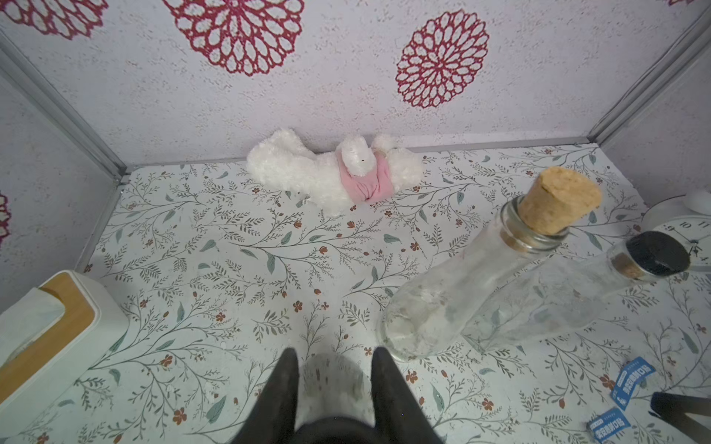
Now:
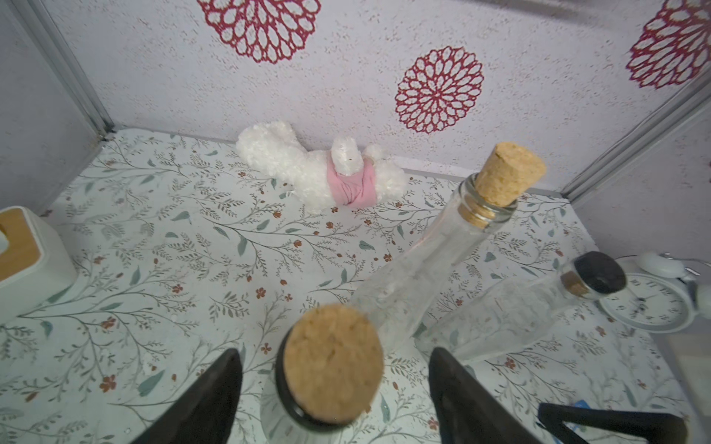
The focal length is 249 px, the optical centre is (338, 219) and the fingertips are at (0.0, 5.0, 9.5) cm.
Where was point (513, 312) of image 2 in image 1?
[559, 291]
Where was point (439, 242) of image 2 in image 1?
[479, 258]
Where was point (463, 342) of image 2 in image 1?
[505, 318]
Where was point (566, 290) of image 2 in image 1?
[618, 272]
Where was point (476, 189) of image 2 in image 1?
[522, 219]
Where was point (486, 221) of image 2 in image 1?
[533, 249]
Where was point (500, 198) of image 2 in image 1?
[551, 228]
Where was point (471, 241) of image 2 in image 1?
[516, 264]
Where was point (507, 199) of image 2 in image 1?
[559, 229]
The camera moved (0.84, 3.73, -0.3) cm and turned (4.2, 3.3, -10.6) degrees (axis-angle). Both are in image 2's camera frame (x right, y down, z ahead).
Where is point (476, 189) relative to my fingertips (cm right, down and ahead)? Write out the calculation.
Same point in image 1: (522, 219)
Lens distortion: small
With the camera's turn undone = (522, 219) rotated by (-4.2, -3.3, 10.6) degrees = (497, 268)
Shift in y = 268 - 189 = 79 px
Pixels from centre = 268 - 219 = 49 px
Depth = (focal length * move down - pixels from centre * move ahead) / shift = (249 * 3.73 - 49 * (-0.3)) / 79 = (928.77 - (-14.7)) / 79 = 943.47 / 79 = 11.9 cm
Right of the camera = (x - centre x) * depth / focal length = (476 - 338) * 11.9 / 249 = 6.6 cm
Down from the camera = (y - centre y) * depth / focal length = (189 - 219) * 11.9 / 249 = -1.4 cm
Offset = (right, down, depth) - fingertips = (6.6, -1.4, 11.9) - (0.0, 5.0, 9.5) = (6.6, -6.4, 2.4) cm
Is that point where the fingertips would close? no
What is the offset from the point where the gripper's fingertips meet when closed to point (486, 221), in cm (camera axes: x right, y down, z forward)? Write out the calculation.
Same point in image 1: (533, 249)
Lens distortion: small
With the camera's turn undone = (533, 249) rotated by (-4.2, -3.3, 10.6) degrees = (504, 299)
Shift in y = 299 - 221 = 78 px
Pixels from centre = 299 - 219 = 80 px
Depth = (focal length * move down - pixels from centre * move ahead) / shift = (249 * 3.73 - 80 * (-0.3)) / 78 = (928.77 - (-24)) / 78 = 952.77 / 78 = 12.2 cm
Right of the camera = (x - centre x) * depth / focal length = (486 - 338) * 12.2 / 249 = 7.3 cm
Down from the camera = (y - centre y) * depth / focal length = (221 - 219) * 12.2 / 249 = 0.1 cm
Offset = (right, down, depth) - fingertips = (7.3, 0.1, 12.2) - (0.0, 5.0, 9.5) = (7.3, -4.9, 2.7) cm
Is that point where the fingertips would close? no
